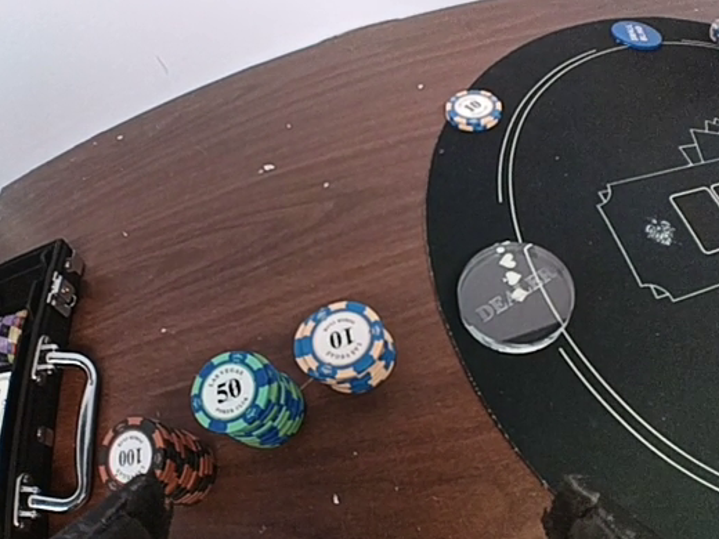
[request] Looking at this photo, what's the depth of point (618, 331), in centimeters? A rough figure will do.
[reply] Roughly 21 cm from the viewpoint.
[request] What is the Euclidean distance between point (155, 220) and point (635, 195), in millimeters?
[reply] That's roughly 339 mm.
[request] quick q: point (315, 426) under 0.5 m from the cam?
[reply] yes
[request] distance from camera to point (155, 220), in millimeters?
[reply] About 337 mm.
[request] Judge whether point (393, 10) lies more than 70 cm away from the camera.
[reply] no
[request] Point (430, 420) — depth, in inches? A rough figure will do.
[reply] About 8 in from the camera.
